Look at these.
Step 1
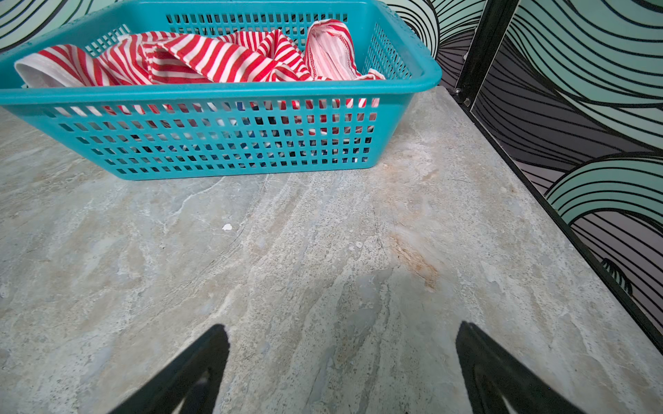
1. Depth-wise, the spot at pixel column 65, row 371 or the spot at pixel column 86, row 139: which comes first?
spot at pixel column 65, row 371
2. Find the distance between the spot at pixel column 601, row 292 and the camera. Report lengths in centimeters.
18
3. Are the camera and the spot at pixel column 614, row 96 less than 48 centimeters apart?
yes
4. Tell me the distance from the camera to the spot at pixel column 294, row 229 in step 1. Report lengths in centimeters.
21
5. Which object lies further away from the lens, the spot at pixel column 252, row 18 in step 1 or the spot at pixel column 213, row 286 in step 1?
spot at pixel column 252, row 18 in step 1
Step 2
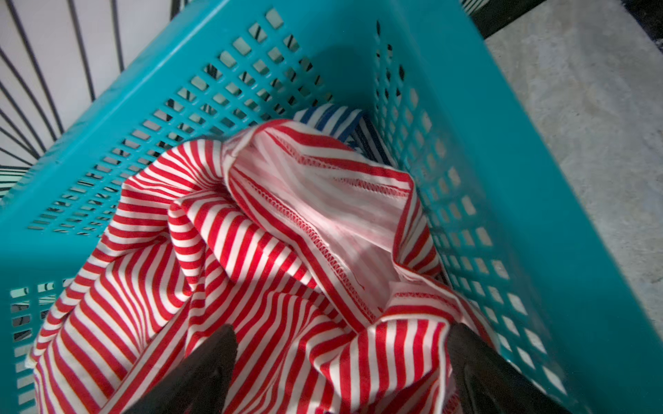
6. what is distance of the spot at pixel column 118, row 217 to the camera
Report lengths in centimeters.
16
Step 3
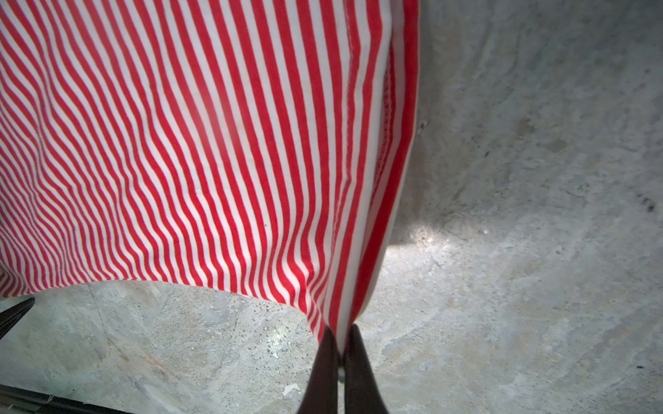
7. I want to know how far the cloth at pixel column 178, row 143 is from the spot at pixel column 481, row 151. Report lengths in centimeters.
14
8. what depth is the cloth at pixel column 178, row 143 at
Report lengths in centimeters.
12
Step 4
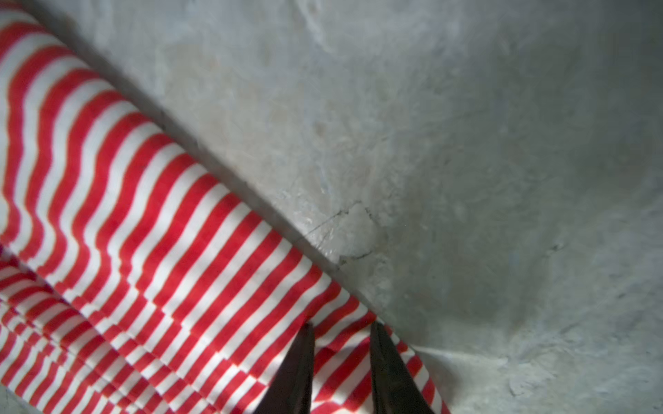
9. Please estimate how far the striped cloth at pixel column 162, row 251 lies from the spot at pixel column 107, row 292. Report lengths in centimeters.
4
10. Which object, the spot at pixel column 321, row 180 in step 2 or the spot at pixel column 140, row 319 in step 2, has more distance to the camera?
spot at pixel column 140, row 319 in step 2
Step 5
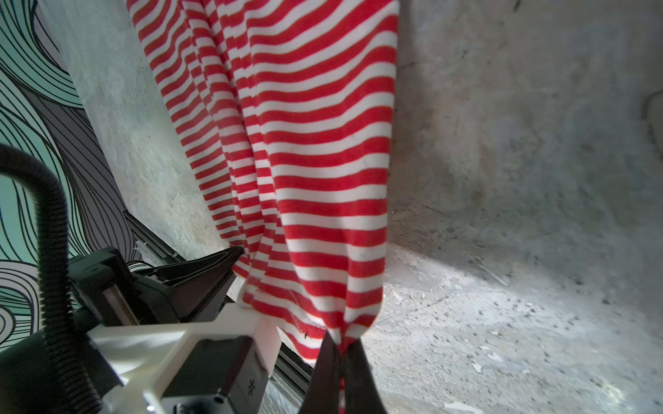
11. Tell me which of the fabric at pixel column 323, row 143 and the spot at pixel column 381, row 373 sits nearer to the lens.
fabric at pixel column 323, row 143
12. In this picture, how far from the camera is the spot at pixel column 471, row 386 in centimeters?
12
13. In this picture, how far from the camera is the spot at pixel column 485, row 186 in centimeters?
9
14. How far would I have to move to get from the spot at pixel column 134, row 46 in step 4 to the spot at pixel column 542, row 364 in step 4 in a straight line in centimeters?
18
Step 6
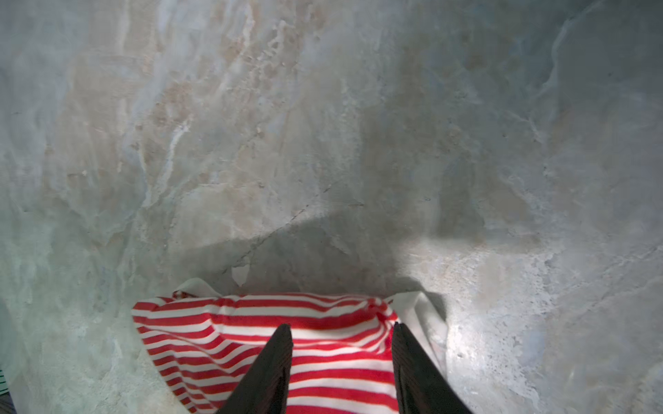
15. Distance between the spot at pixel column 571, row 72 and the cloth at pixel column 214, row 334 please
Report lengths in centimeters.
23
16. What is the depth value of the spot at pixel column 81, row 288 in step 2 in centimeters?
17
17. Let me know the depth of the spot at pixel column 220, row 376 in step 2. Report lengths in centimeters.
8
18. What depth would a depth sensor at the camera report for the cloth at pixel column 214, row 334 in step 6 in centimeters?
15
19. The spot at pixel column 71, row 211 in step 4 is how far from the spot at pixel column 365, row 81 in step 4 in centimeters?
11
